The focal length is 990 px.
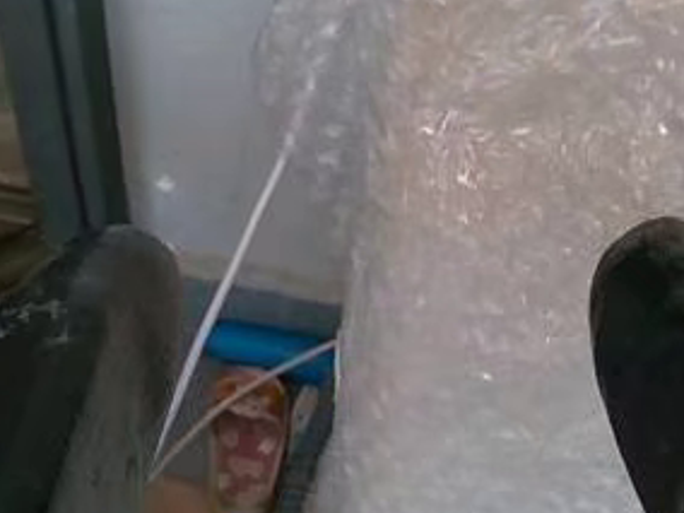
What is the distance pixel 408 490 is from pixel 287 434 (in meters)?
0.706

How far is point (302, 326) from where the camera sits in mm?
999

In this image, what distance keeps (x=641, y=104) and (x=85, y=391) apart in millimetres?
133

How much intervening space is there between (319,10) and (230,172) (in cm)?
74.0

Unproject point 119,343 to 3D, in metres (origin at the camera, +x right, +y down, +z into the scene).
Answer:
(-0.018, 0.007, 0.079)

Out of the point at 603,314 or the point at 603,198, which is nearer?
the point at 603,314

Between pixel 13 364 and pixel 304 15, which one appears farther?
pixel 304 15

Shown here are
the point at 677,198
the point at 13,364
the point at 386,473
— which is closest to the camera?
the point at 13,364

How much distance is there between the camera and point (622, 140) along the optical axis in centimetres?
18.1

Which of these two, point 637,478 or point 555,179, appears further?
point 555,179

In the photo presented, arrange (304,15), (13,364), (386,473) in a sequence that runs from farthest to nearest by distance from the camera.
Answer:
(386,473) → (304,15) → (13,364)

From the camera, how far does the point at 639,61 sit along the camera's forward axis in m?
0.171

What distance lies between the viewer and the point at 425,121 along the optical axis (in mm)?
198

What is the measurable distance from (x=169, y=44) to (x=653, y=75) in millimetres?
740

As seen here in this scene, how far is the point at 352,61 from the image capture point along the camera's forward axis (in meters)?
0.208

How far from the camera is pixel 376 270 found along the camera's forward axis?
0.760ft

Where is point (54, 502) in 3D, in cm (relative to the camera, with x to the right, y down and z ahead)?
(-1.8, 1.6, 6.2)

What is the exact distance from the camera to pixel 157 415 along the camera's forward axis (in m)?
0.100

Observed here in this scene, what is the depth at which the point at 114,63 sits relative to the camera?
88.2 cm

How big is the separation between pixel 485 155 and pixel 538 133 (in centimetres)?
1.2

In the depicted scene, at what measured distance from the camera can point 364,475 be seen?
0.276 meters

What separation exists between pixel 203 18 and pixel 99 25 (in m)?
0.092

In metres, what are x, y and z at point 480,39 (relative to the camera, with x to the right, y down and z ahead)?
(0.026, -0.040, 0.181)
